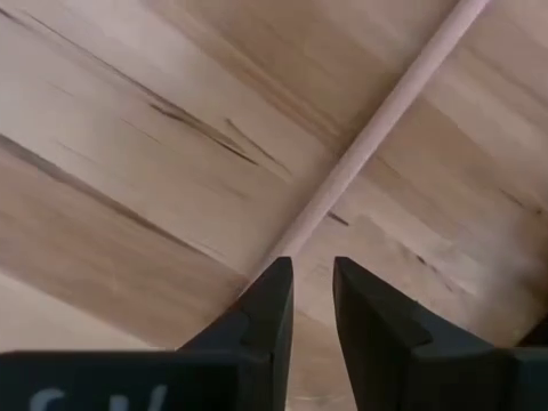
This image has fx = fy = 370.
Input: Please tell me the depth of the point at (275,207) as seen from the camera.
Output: ~14.4 cm
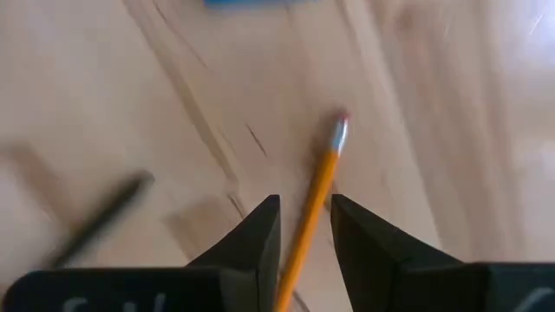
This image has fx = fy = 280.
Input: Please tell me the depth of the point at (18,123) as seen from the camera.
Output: ~11.6 cm
